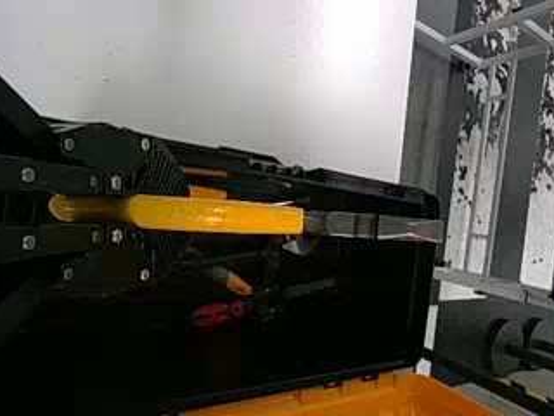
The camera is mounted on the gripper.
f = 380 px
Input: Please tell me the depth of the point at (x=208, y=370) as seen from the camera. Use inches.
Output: Around 12.0 in.
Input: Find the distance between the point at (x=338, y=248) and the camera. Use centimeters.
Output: The depth is 48.6 cm.
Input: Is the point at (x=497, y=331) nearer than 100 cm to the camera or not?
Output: no
